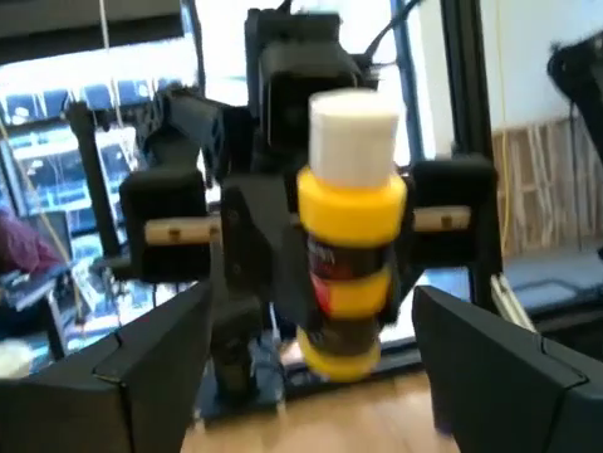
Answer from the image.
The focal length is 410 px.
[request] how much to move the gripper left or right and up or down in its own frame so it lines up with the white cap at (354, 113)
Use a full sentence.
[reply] To center the white cap at (354, 113) on the tool axis, the gripper moves 12 mm right and 47 mm up.
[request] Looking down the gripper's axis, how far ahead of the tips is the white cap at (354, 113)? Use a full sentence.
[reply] Depth-wise, along the approach, the white cap at (354, 113) lies in front of the fingers by 17 mm.
